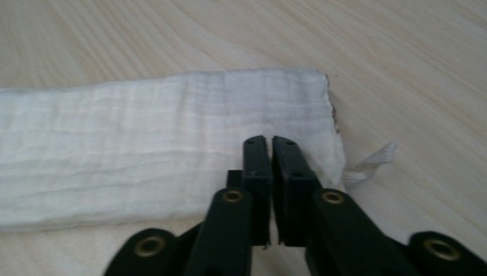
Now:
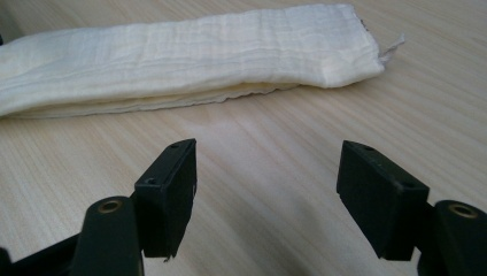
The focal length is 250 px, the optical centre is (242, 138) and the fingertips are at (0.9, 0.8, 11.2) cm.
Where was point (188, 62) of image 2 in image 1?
[61, 173]
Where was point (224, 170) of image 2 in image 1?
out of view
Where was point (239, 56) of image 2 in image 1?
[136, 168]
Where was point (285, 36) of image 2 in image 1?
[217, 123]
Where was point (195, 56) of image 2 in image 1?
[77, 158]
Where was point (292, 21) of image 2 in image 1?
[232, 97]
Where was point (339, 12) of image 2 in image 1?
[303, 90]
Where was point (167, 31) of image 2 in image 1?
[42, 111]
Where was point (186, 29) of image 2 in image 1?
[74, 106]
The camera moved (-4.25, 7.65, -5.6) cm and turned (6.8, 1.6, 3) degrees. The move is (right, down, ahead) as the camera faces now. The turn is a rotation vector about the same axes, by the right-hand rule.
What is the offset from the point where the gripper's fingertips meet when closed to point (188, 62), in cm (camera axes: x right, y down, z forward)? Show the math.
Same point in image 1: (61, 173)
Lens distortion: small
With the camera's turn undone = (61, 173) rotated by (-6.8, -1.6, -3) degrees = (48, 215)
Shift in y = 215 − 62 = 153 px
Pixels from centre = 215 − 138 = 77 px
Depth = (focal length × move down − pixels from centre × move ahead) / shift = (250 × 7.65 − 77 × (-5.6)) / 153 = (1912.5 − (-431.2)) / 153 = 2343.7 / 153 = 15.3 cm
Right of the camera = (x − centre x) × depth / focal length = (188 − 242) × 15.3 / 250 = -3.3 cm
Down from the camera = (y − centre y) × depth / focal length = (62 − 138) × 15.3 / 250 = -4.7 cm
From the fingertips = (right, down, depth) − fingertips = (-3.3, -4.7, 15.3) − (0.9, 0.8, 11.2) = (-4.2, -5.5, 4.1) cm
Between the fingers? no
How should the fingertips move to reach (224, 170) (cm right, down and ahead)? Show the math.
Same point in image 1: out of view, so can't triangulate
Estimated depth ≈ 13.9 cm
Right of the camera = (x − centre x) × depth / focal length = (224 − 242) × 13.9 / 250 = -1.0 cm
Down from the camera = (y − centre y) × depth / focal length = (170 − 138) × 13.9 / 250 = 1.8 cm
From the fingertips = (right, down, depth) − fingertips = (-1.0, 1.8, 13.9) − (0.9, 0.8, 11.2) = (-1.9, 1.0, 2.7) cm
Between the fingers? no
